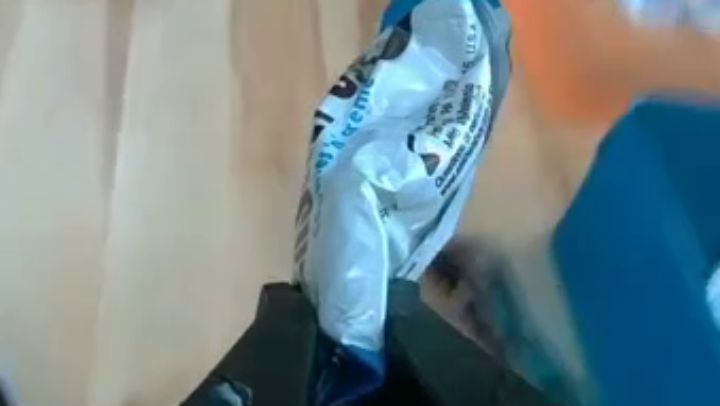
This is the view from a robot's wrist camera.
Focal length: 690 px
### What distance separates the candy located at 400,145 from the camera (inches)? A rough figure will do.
4 inches

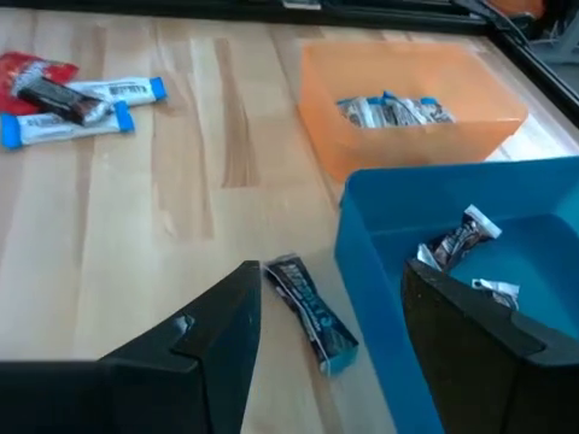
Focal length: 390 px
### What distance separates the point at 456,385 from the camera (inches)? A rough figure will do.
3 inches

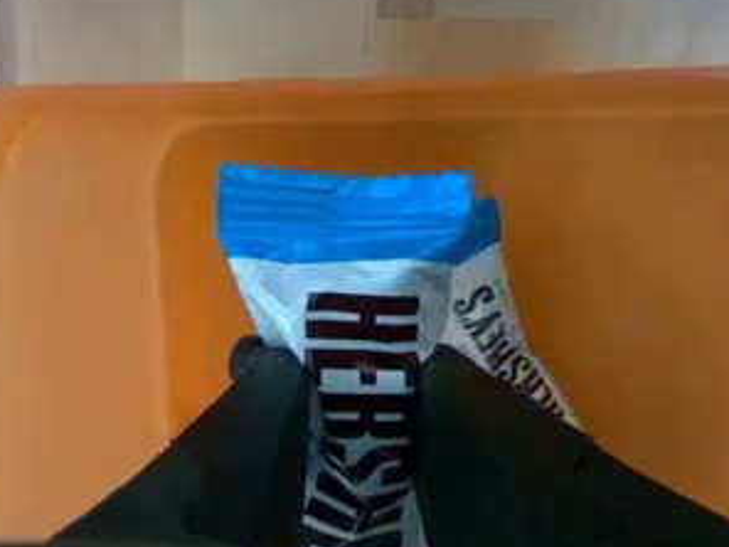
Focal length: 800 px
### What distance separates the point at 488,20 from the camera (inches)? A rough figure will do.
6 inches

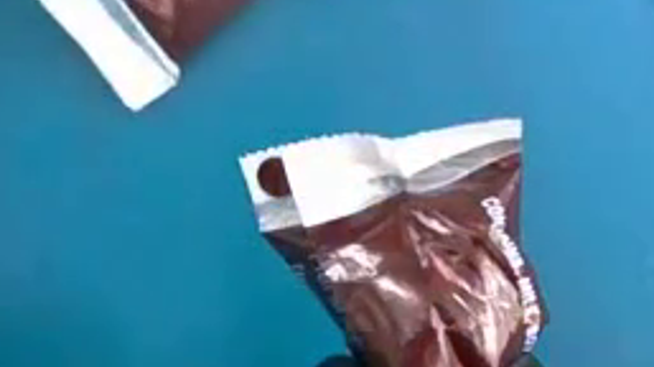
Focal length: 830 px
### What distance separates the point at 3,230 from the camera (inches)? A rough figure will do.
6 inches

